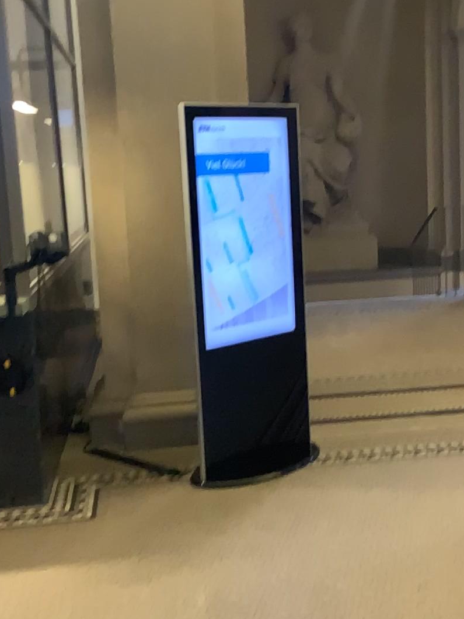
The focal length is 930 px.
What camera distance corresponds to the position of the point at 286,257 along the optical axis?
4.88 m

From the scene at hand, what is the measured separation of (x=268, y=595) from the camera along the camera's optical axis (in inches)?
131

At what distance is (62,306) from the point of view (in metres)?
4.39

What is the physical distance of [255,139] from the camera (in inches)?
183

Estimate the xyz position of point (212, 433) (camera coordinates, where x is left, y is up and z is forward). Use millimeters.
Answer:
(94, -591, 4467)

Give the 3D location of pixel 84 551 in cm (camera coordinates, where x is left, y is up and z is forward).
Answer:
(59, -98, 383)

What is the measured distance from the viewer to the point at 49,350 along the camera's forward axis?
4416mm

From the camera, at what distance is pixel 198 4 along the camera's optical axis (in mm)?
4961

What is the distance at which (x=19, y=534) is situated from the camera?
4052mm

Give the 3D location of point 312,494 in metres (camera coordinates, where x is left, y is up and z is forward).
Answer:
(-0.37, -0.85, 4.29)

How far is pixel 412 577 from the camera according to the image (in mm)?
3372

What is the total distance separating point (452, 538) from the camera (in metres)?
3.69
